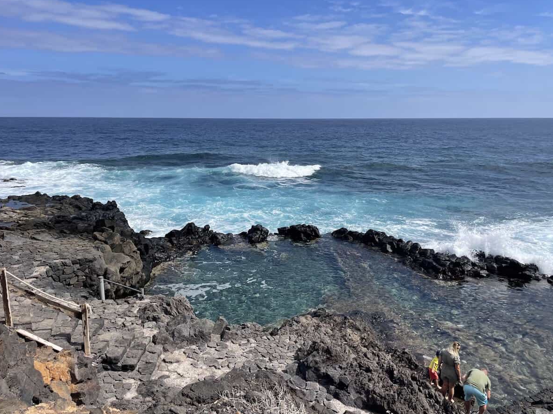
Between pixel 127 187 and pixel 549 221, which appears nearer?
pixel 549 221

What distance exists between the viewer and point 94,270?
45.1 feet

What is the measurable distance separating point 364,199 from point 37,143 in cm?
5800

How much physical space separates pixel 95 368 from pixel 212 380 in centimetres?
238

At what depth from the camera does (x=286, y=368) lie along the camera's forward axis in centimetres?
907

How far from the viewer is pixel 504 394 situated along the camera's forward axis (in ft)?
32.4

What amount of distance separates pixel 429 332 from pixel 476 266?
6.57 m

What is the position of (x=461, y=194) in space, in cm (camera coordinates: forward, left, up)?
(3136, -1426, 98)

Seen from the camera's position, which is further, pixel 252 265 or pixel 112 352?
pixel 252 265

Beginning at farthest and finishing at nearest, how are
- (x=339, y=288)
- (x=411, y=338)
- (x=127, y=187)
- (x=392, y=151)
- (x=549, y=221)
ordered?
(x=392, y=151)
(x=127, y=187)
(x=549, y=221)
(x=339, y=288)
(x=411, y=338)

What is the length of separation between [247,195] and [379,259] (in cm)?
1447

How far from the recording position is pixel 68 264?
13.5 metres

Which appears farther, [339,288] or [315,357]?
[339,288]

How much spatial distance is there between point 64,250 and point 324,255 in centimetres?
1104

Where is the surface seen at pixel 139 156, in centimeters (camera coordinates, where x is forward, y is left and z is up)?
(5006, 1686, 622)

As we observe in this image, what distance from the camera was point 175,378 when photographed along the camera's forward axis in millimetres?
8473

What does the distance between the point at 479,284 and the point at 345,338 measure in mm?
8405

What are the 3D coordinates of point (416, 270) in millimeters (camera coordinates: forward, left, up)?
(17785, -6142, -2789)

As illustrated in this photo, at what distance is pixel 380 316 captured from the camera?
13.6 meters

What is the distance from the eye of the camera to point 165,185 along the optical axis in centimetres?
3373

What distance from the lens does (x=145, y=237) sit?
21.1 meters

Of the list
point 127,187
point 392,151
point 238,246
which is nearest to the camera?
point 238,246

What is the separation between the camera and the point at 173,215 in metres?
25.4
